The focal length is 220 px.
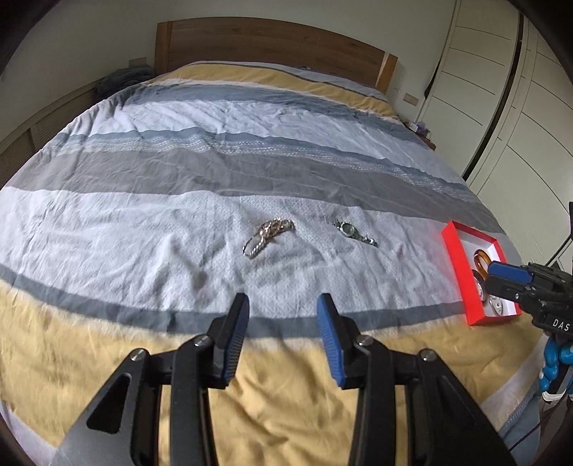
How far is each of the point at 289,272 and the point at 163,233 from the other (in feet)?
0.519

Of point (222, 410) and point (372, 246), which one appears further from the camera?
point (372, 246)

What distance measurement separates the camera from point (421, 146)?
0.840m

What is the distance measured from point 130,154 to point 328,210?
1.340 ft

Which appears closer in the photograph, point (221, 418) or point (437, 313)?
point (221, 418)

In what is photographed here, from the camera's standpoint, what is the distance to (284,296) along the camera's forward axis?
22.4cm

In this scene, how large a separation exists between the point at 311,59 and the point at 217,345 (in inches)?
69.71

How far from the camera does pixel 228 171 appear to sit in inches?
13.80

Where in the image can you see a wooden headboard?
[272, 43]

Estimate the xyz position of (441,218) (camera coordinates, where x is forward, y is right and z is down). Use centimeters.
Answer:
(40.1, 35.5, -5.2)

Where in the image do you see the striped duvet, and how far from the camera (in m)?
(179, 201), 0.281 m

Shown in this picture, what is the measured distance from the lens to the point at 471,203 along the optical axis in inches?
21.83

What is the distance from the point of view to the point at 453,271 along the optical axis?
302 mm

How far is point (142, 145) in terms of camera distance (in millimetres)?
378

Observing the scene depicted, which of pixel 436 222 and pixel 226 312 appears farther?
pixel 436 222

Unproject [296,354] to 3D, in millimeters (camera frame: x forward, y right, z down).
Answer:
(184, 12, 105)

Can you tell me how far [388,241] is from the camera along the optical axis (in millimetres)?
317

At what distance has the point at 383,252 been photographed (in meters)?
0.300

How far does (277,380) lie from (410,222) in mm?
349
